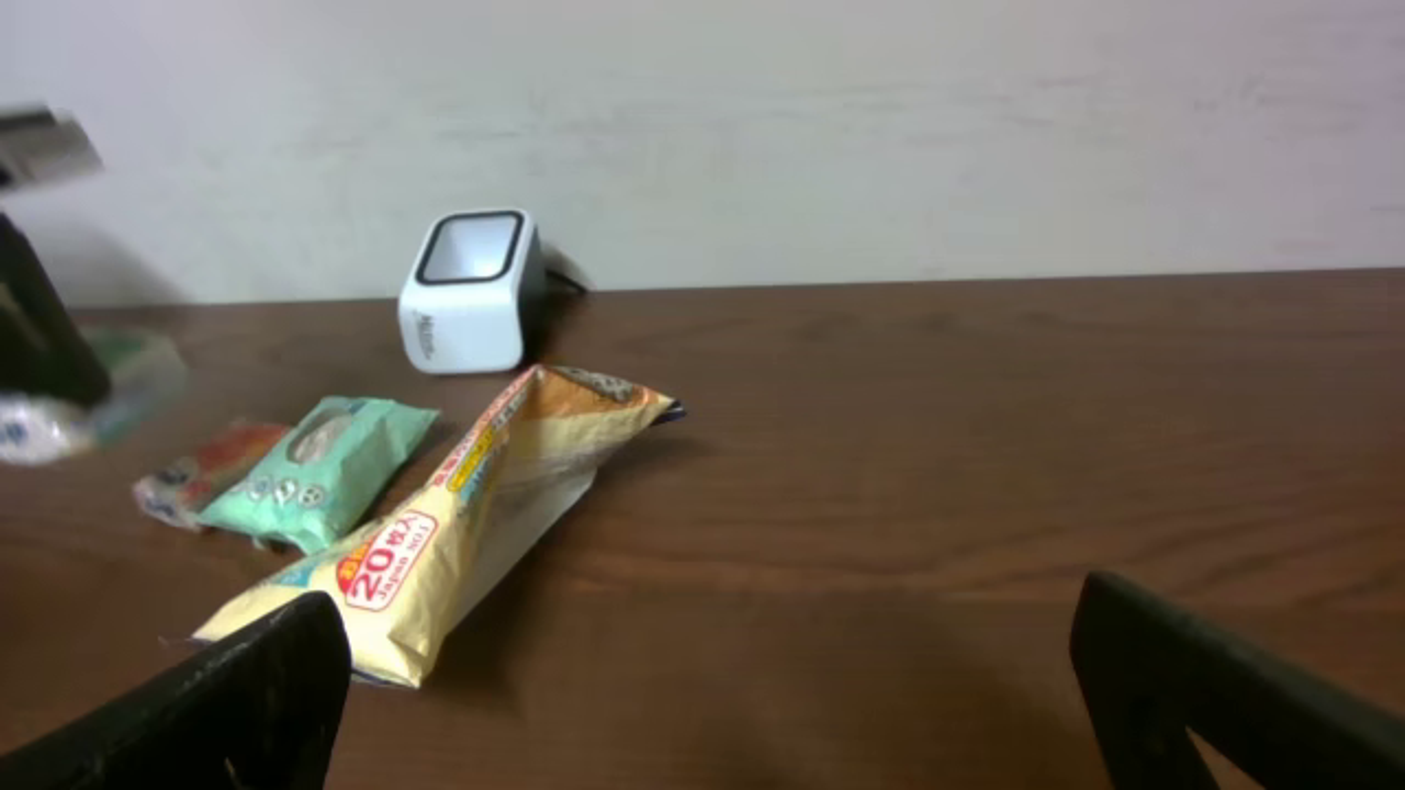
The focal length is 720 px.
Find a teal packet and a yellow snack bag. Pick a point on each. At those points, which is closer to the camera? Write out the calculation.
Teal packet: at (299, 497), depth ≈ 35.7 cm
Yellow snack bag: at (418, 567), depth ≈ 24.8 cm
Comparison: 24.8 < 35.7
Answer: yellow snack bag
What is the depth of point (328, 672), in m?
0.088
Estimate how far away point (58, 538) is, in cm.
39.6
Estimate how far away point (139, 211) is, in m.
0.652
